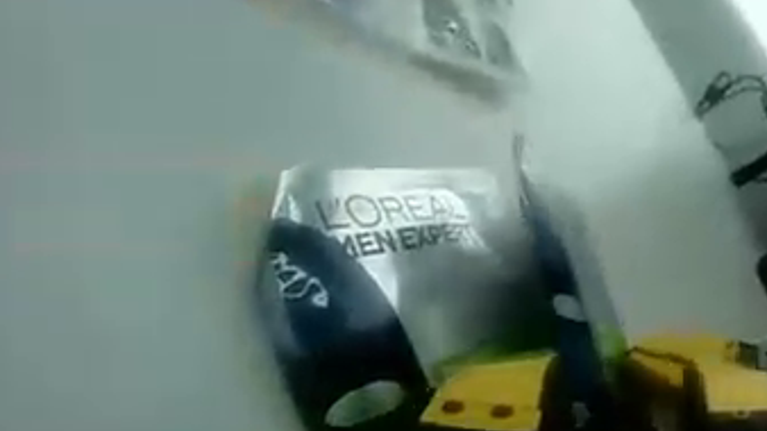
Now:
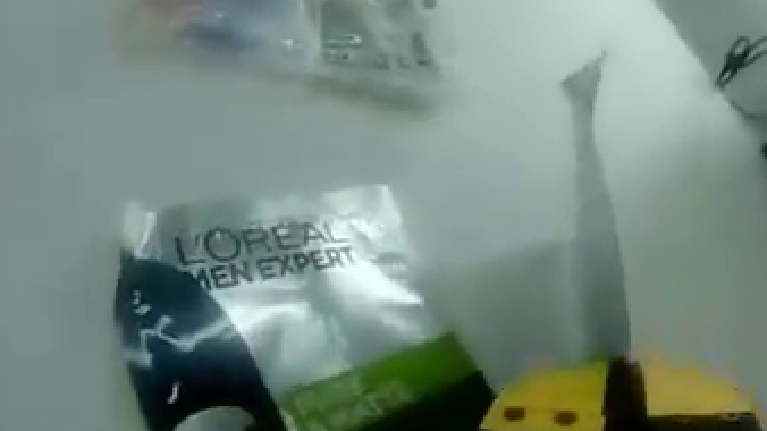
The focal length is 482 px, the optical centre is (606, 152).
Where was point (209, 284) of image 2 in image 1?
[356, 251]
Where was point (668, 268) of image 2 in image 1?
[679, 275]
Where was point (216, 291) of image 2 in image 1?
[363, 258]
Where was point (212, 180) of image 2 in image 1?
[336, 142]
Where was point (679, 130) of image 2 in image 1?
[676, 152]
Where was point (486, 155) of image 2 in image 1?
[550, 154]
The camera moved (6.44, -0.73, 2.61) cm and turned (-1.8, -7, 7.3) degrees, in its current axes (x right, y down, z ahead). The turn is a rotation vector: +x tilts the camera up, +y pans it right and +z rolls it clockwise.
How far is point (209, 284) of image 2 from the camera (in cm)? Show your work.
Match in image 1: (356, 251)
Lens distortion: too large to triangulate
Estimated depth ≈ 10.0 cm
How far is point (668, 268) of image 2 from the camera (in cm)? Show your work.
Match in image 1: (679, 275)
Lens distortion: small
Without the rotation = (679, 275) rotated by (1.8, 7, -7.3) degrees = (754, 248)
Shift in x = 754 − 668 = 86 px
Pixels from centre = 754 − 606 = 148 px
Depth = (focal length × move right − pixels from centre × move ahead) / shift = (482 × 6.44 − 148 × 2.61) / 86 = (3104.08 − 386.28) / 86 = 2717.8 / 86 = 31.6 cm
